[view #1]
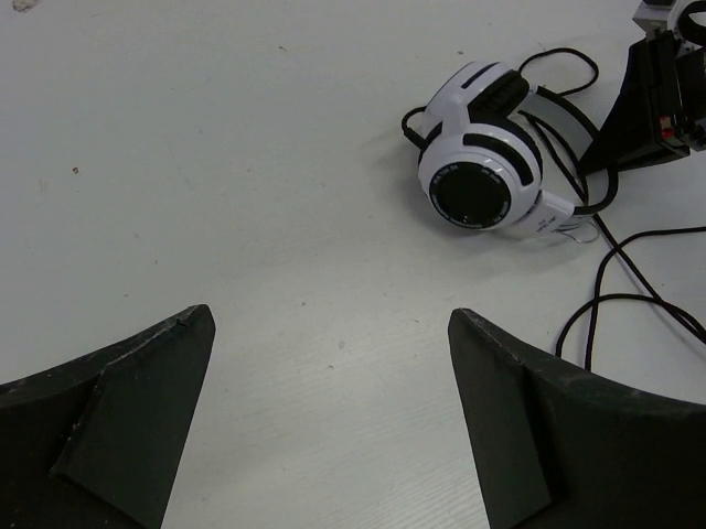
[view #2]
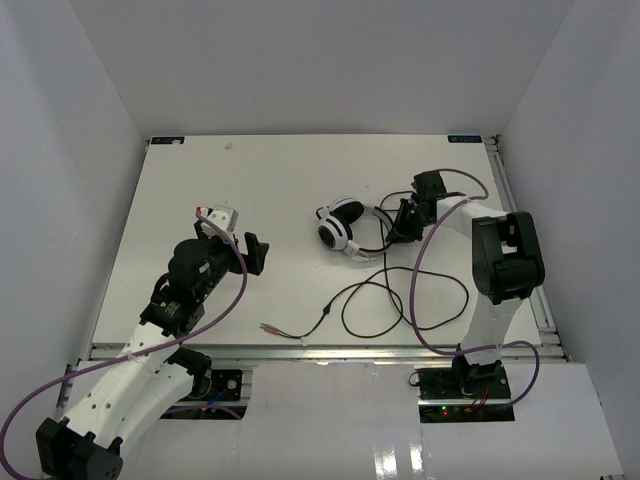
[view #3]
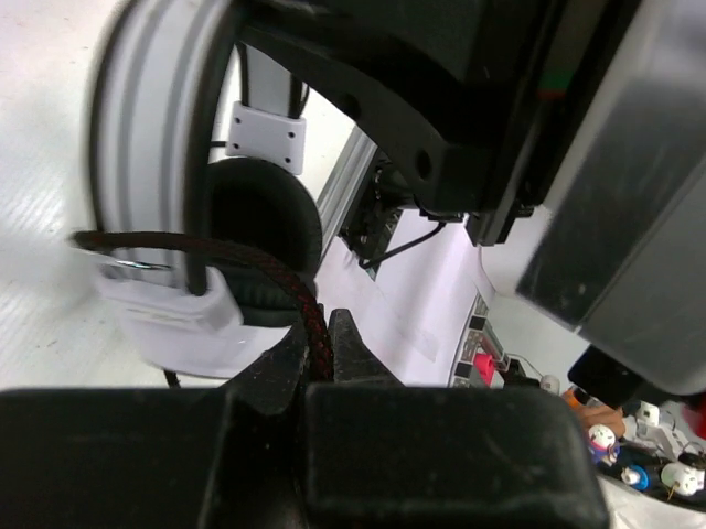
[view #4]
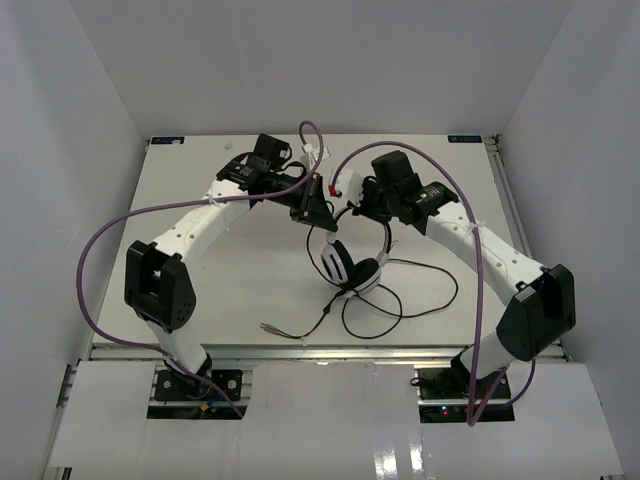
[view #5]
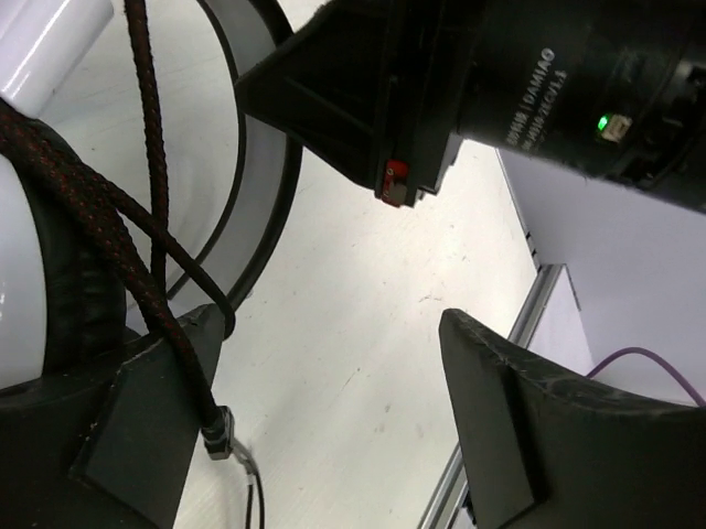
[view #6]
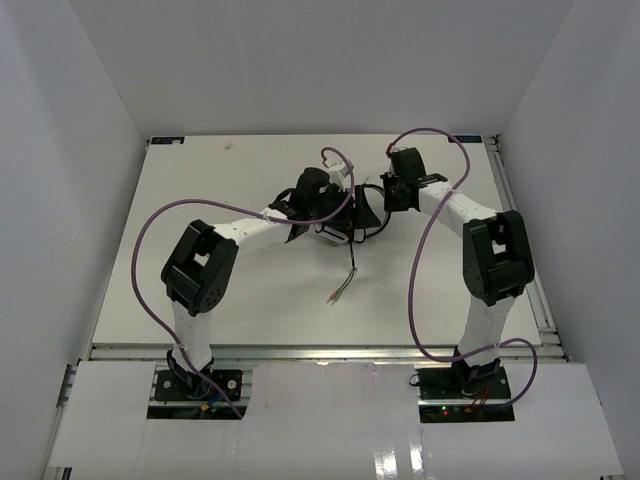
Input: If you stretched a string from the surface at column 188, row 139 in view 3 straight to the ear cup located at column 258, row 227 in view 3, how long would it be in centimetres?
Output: 14.0 centimetres
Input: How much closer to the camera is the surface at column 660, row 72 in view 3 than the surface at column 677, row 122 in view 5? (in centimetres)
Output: 4.1 centimetres
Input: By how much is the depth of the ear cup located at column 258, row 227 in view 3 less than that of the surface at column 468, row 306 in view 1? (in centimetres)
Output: 11.3 centimetres
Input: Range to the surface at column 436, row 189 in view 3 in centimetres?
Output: 10.1 centimetres
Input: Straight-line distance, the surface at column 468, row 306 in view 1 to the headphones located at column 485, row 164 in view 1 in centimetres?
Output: 12.0 centimetres
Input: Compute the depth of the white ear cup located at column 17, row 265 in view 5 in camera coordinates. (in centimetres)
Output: 8.3 centimetres
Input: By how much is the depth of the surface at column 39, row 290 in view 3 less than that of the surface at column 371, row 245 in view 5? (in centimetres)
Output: 6.9 centimetres
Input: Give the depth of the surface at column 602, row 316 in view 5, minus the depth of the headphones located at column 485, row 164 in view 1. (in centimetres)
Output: 35.2 centimetres
